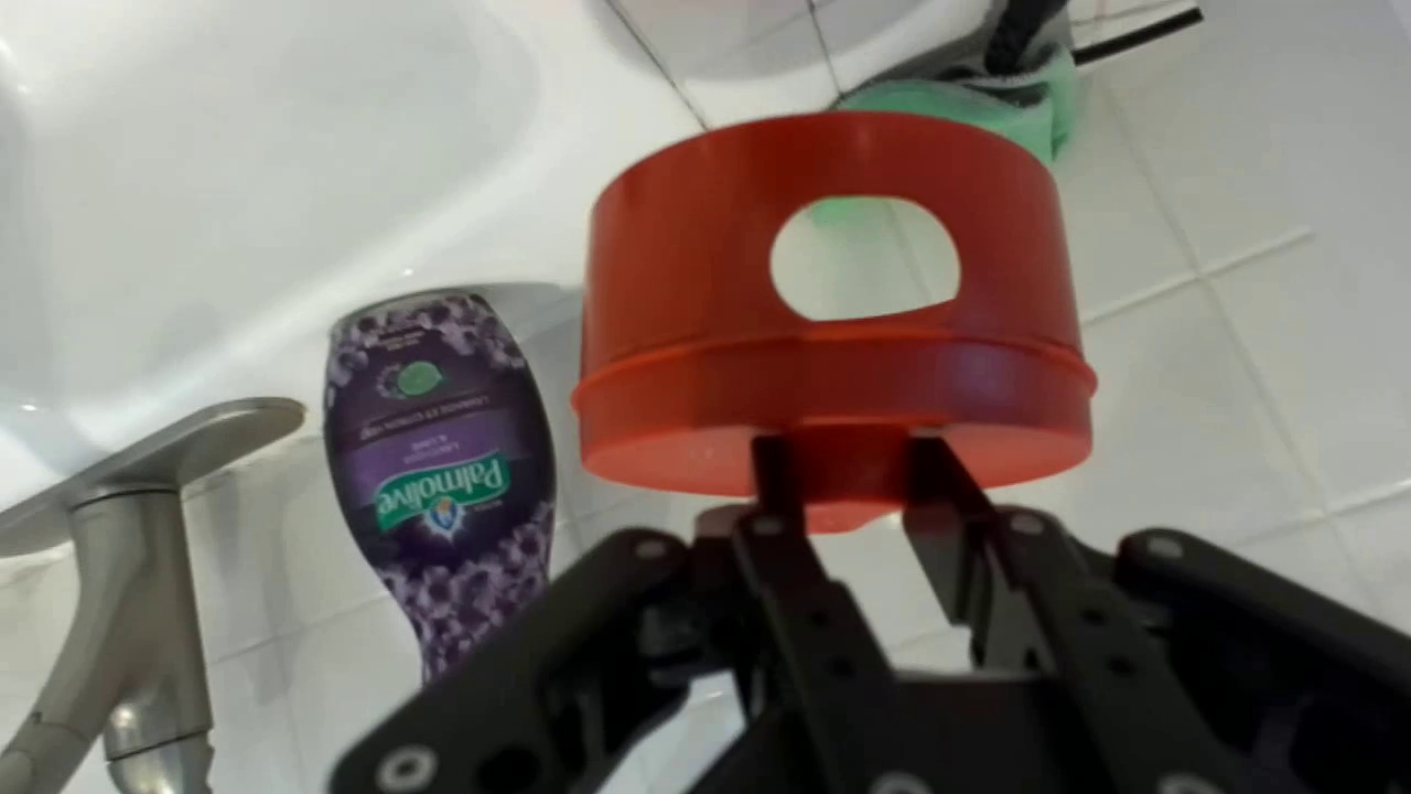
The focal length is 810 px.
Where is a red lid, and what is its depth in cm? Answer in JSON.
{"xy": [712, 371], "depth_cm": 14.0}
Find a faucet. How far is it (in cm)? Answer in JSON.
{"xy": [125, 693], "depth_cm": 44.0}
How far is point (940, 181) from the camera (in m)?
0.144
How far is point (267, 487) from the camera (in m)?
0.514
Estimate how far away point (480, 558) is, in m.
0.357
